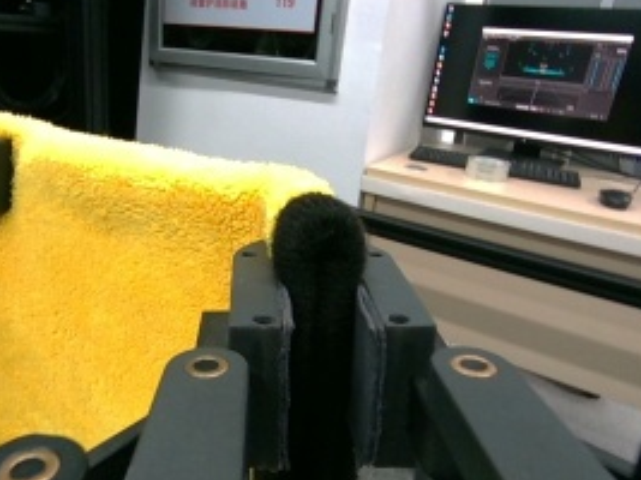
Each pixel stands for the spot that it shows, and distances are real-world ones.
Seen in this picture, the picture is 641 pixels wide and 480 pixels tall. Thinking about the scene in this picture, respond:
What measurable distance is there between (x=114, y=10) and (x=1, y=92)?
0.401 metres

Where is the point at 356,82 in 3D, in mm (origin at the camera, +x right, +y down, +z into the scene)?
(85, -389, 1316)

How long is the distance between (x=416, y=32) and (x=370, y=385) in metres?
1.494

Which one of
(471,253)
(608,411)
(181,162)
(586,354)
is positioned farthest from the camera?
(608,411)

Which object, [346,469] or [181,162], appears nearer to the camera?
[346,469]

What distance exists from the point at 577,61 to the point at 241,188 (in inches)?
61.54

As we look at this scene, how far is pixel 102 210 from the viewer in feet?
0.483

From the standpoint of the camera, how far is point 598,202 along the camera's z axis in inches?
49.41

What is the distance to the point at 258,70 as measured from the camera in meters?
1.410

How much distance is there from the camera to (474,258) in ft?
3.158

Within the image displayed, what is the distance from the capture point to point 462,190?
4.171 feet

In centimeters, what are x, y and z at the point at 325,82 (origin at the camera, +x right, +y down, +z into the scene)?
(0.8, -39.6, 133.1)

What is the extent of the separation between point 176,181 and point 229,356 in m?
0.075

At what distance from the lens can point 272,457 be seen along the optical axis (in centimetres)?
7.8

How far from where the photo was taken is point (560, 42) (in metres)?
1.459

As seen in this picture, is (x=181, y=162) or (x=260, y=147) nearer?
(x=181, y=162)

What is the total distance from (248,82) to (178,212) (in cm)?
140.1

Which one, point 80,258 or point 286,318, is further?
point 80,258

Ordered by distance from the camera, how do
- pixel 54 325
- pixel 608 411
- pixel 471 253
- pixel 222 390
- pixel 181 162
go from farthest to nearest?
1. pixel 608 411
2. pixel 471 253
3. pixel 54 325
4. pixel 181 162
5. pixel 222 390

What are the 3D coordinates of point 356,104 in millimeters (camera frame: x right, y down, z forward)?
(86, -339, 1329)

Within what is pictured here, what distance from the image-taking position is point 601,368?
125.1 cm

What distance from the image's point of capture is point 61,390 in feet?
0.541

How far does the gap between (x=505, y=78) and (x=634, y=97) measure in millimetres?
316
